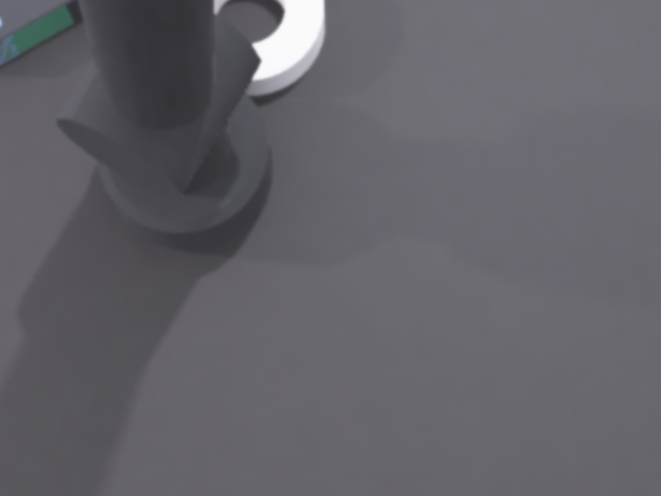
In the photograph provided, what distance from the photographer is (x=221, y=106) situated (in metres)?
0.56

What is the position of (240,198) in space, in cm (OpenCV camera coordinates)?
(-3.5, -1.9, 62.9)

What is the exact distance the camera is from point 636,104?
668 mm

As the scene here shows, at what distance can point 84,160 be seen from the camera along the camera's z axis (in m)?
0.67

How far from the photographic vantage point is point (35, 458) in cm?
64.0

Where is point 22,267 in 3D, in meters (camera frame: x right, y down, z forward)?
(-0.127, 0.008, 0.660)

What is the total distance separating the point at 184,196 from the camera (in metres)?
0.63

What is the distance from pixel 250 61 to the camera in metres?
0.57

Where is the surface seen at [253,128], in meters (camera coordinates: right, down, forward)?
(-0.030, -0.047, 0.634)

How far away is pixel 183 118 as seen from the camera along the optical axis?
54.3 cm

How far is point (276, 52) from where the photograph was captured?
659 millimetres

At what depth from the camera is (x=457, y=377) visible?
642mm
